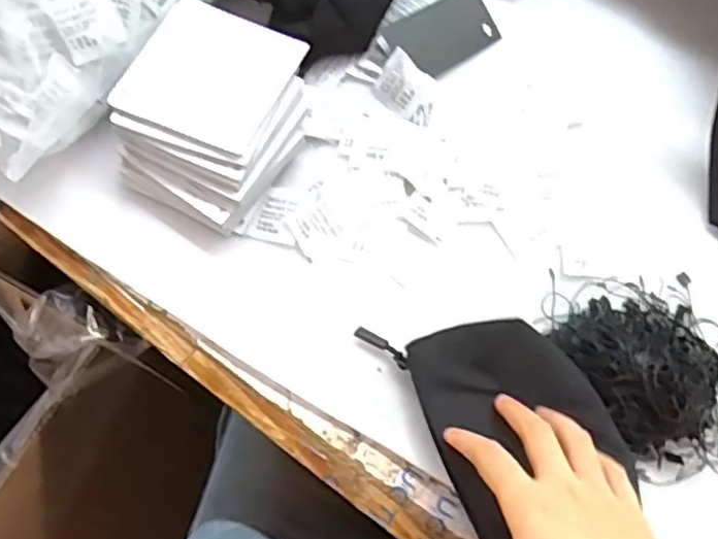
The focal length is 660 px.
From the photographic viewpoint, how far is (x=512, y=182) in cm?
47.6

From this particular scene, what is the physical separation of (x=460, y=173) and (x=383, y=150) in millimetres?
62

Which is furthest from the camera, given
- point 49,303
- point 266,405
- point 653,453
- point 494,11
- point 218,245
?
point 49,303

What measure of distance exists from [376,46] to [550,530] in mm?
391

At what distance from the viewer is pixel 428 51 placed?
523 millimetres

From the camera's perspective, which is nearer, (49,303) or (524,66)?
(524,66)

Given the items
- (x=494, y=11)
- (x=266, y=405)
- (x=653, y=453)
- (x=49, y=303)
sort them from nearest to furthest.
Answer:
1. (x=653, y=453)
2. (x=266, y=405)
3. (x=494, y=11)
4. (x=49, y=303)

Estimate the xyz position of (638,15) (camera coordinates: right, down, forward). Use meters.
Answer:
(0.232, -0.211, 0.543)

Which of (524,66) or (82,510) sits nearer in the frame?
(524,66)

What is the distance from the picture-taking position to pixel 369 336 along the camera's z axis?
449mm

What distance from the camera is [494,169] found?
48.2 cm

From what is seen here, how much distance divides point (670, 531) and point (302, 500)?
0.834 feet

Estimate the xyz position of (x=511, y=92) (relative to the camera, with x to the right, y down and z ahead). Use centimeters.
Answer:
(11.8, -13.7, 51.3)

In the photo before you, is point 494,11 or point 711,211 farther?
point 494,11

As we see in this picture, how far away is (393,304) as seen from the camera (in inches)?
18.08

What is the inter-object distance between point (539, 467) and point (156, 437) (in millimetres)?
489

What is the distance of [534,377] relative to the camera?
0.393 metres

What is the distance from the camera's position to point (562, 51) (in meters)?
0.535

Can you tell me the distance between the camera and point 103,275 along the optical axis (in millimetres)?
503

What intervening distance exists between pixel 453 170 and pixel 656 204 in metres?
0.148

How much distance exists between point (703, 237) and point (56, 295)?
566 mm

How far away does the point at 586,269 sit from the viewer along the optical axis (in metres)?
0.447

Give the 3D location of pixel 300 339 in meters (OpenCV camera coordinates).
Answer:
(-0.040, 0.049, 0.462)
